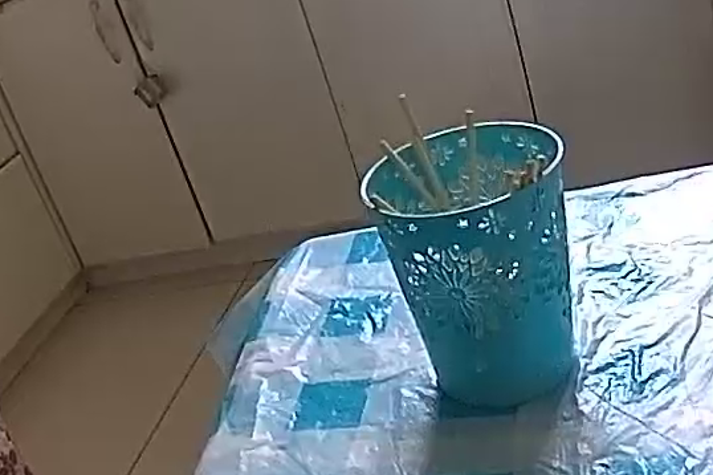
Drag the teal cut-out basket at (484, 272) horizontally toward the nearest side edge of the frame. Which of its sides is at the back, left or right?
left

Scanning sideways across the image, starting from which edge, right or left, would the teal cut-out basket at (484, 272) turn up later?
left

